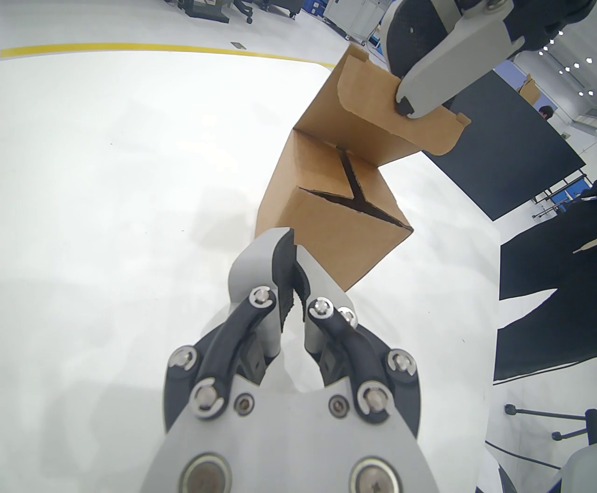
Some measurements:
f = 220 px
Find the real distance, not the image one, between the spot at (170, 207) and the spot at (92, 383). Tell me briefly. It's about 12.6 cm.
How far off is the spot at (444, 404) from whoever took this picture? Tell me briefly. 18.9 cm or so.
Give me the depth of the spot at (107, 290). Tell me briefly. About 13.1 cm.
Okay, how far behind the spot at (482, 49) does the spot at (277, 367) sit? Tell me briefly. The spot at (277, 367) sits 7.2 cm further back.
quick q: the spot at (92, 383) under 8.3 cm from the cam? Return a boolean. false
